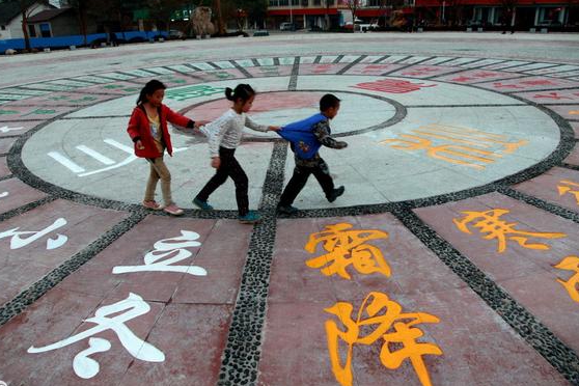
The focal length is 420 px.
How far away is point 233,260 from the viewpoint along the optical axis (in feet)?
13.6

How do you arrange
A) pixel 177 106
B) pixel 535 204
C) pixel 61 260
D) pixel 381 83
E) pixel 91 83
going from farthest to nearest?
pixel 91 83, pixel 381 83, pixel 177 106, pixel 535 204, pixel 61 260

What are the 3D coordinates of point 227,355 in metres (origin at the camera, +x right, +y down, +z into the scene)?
(-0.44, 1.16, 3.02)

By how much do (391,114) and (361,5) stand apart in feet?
240

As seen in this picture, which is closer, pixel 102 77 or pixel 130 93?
pixel 130 93

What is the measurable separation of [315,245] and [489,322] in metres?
1.75

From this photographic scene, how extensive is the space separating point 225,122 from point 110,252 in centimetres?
182

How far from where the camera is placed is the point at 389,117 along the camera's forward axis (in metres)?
8.93

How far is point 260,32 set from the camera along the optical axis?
52405 millimetres

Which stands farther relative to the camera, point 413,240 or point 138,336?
point 413,240

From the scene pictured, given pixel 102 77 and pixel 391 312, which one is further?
pixel 102 77

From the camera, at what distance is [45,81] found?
1626 centimetres

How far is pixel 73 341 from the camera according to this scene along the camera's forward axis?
10.4 feet

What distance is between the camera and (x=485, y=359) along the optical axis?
9.50ft

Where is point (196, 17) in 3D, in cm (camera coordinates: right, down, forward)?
(-819, -1552, 3673)

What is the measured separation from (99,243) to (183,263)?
113 cm

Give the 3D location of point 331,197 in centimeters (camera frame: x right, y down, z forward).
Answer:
(50, 5, 504)

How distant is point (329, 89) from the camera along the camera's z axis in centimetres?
1193

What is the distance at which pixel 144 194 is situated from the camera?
5.72 m

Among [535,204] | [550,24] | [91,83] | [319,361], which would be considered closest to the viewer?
[319,361]

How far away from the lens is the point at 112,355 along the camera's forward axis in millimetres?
3037

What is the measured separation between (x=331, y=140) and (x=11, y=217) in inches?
163

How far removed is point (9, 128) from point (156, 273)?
8.02 m
